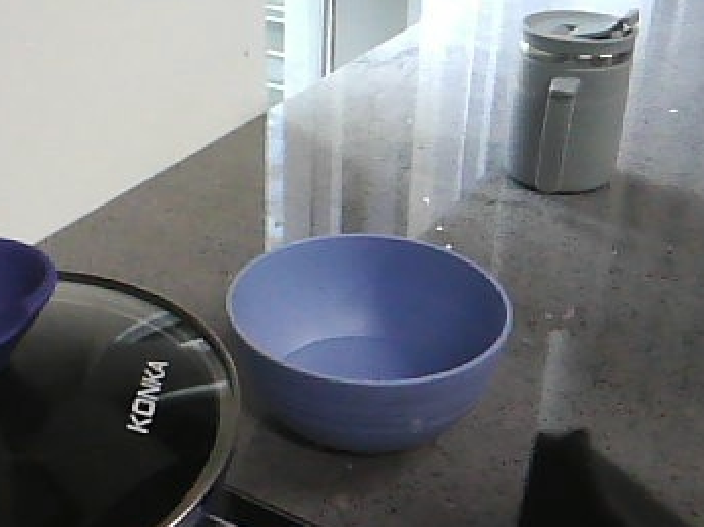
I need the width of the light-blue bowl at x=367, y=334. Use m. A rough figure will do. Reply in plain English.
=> The physical width of the light-blue bowl at x=367, y=334 comes out to 0.13 meters.
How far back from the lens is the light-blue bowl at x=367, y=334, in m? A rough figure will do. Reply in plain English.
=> The depth of the light-blue bowl at x=367, y=334 is 0.59 meters.
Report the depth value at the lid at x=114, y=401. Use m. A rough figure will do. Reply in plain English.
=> The lid at x=114, y=401 lies at roughly 0.30 meters from the camera.
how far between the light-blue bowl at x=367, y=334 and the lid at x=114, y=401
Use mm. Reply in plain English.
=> Taking depth into account, the light-blue bowl at x=367, y=334 and the lid at x=114, y=401 are 305 millimeters apart.
